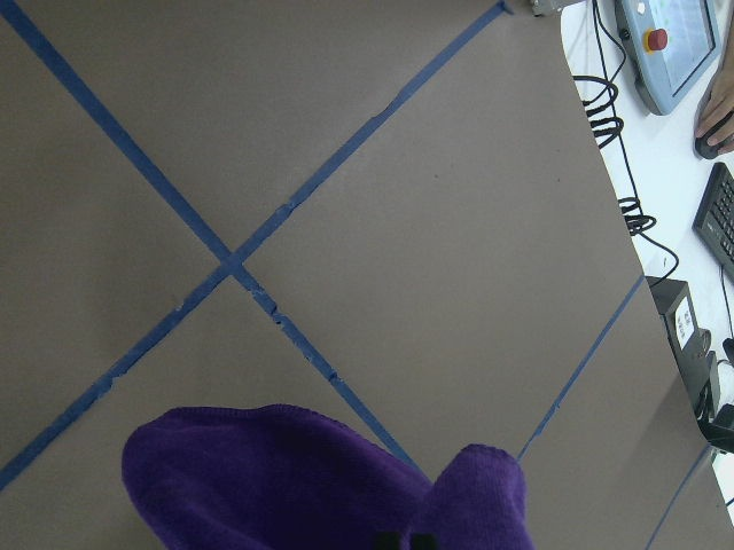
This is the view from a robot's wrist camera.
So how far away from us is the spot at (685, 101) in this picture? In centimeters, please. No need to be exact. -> 88 cm
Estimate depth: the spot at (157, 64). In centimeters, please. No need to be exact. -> 32 cm
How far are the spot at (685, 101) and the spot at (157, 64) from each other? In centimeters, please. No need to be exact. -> 87 cm
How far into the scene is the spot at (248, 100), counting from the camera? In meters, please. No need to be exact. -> 0.36 m
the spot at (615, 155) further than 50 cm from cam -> Yep
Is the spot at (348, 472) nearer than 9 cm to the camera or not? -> Nope
